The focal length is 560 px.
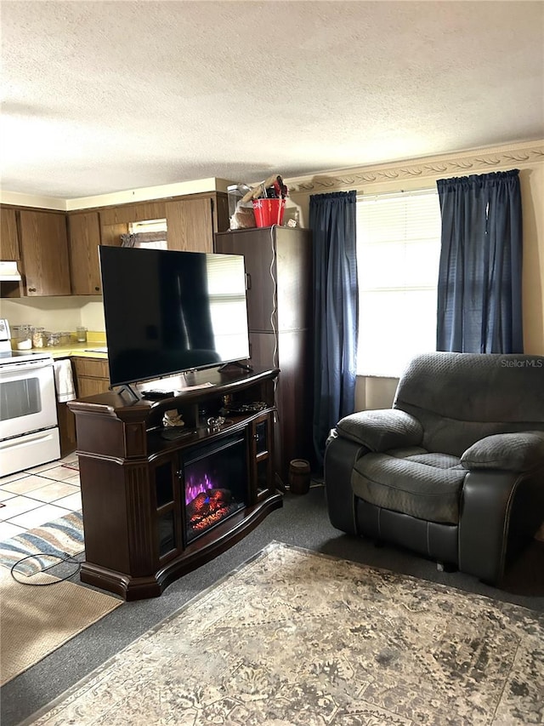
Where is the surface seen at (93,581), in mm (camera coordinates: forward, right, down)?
(2791, -891, 1093)

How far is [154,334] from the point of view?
2.88 meters

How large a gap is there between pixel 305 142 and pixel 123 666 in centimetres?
288

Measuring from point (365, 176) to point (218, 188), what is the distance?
44.7 inches

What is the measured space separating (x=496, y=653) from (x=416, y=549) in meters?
0.75

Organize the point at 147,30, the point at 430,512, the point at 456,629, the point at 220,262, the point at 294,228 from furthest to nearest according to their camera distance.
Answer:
1. the point at 294,228
2. the point at 220,262
3. the point at 430,512
4. the point at 456,629
5. the point at 147,30

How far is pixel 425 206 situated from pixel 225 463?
2.24 m

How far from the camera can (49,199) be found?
5223 mm

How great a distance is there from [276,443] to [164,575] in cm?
141

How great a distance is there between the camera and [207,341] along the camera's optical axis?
10.8 feet

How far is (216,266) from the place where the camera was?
3.38 meters

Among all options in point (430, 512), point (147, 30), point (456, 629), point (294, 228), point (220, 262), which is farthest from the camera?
point (294, 228)

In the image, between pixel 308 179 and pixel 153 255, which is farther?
pixel 308 179

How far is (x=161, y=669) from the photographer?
2152 mm

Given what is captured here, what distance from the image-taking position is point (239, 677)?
210 centimetres

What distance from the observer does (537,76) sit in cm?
236

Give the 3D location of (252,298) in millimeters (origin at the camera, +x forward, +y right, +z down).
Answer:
(3986, -143, -462)

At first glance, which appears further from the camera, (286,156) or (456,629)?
(286,156)

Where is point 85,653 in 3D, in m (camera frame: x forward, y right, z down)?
(2.27, -0.76, 1.18)

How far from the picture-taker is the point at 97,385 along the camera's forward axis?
495 cm

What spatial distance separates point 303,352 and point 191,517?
1.63 meters

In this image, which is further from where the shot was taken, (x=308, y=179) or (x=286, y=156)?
(x=308, y=179)

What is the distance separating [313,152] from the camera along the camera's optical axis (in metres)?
3.61
